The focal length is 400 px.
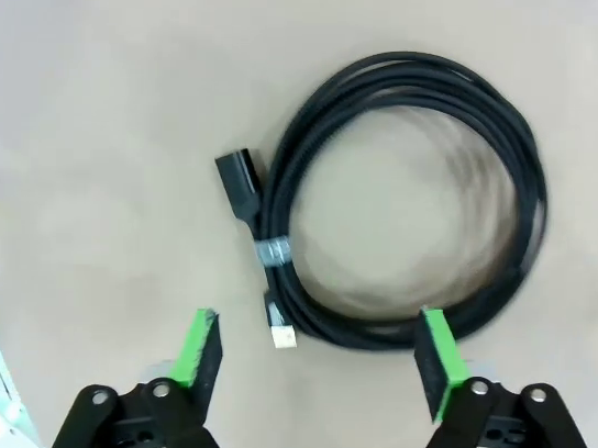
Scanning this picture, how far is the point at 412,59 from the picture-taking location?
16.7cm

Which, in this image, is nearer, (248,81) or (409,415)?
(248,81)

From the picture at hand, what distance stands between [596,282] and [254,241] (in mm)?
217

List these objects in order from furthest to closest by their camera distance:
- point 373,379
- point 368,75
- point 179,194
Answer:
point 373,379 > point 179,194 > point 368,75

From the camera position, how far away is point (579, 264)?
201 mm

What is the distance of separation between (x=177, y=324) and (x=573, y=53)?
10.71 inches

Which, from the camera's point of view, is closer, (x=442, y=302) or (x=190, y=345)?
(x=190, y=345)

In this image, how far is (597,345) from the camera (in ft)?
0.717

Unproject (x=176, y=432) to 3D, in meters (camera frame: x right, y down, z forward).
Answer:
(-0.028, 0.047, 0.079)

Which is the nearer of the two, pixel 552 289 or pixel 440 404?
pixel 440 404

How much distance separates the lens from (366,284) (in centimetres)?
20.6

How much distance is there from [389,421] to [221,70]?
0.231 meters

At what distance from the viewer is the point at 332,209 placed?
19.5 centimetres

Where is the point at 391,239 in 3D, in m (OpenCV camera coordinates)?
(0.047, 0.008, 0.199)

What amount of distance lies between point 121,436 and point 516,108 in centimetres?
21.5

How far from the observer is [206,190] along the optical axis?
19.3 cm

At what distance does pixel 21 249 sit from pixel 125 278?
7.7cm

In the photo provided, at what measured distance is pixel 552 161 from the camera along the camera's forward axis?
0.607 ft

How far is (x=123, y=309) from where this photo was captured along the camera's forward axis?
21.3cm

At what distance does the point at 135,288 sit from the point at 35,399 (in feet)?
0.503

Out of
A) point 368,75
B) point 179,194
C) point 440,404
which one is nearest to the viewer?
point 440,404

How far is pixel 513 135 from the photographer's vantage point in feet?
0.552

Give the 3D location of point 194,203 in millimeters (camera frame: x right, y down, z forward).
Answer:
(-53, -10, 195)
